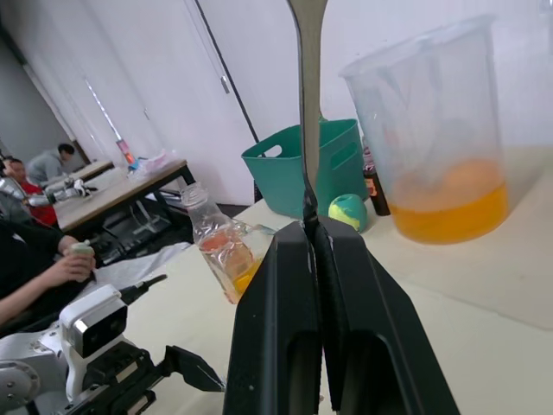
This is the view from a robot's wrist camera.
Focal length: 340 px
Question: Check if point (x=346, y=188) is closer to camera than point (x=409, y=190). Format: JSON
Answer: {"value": false}

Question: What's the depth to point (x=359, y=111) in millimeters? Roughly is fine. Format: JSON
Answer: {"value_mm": 457}

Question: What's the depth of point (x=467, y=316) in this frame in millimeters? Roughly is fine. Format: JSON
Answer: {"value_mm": 352}

